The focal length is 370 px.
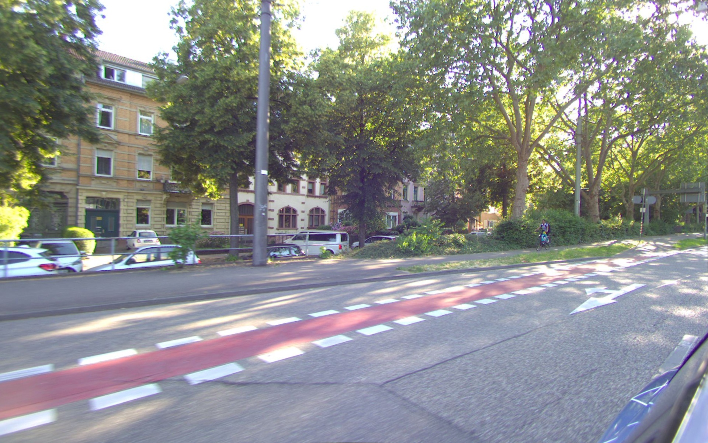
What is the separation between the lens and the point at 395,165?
24965 mm

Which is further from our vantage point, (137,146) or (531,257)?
(137,146)

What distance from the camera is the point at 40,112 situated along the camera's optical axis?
15.6 metres

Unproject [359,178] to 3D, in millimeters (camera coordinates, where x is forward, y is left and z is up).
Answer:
(27536, -767, 2822)

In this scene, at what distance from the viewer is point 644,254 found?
1746 centimetres

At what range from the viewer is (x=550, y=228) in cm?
1882

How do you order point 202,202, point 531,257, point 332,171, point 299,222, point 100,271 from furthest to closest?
point 299,222 → point 202,202 → point 332,171 → point 531,257 → point 100,271

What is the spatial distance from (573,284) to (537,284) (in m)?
0.94

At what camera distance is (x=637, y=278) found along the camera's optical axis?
9942 mm

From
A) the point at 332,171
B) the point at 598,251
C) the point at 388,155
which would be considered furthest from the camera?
the point at 388,155

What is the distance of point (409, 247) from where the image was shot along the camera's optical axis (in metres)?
14.6

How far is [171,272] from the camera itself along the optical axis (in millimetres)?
9295

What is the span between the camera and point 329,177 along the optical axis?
2626 cm

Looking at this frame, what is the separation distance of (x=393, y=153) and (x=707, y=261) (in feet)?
55.7

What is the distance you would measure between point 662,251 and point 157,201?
3388cm

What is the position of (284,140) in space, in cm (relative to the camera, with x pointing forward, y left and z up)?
(1903, 335, 385)

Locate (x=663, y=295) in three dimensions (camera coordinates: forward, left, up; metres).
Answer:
(7.47, -6.42, -1.54)

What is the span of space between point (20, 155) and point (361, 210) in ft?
62.0

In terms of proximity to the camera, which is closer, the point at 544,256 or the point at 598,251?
the point at 544,256

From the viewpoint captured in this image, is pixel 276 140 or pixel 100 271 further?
pixel 276 140

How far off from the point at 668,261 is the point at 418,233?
9.61 meters

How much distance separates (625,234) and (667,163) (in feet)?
54.5

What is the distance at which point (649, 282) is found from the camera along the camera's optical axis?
361 inches
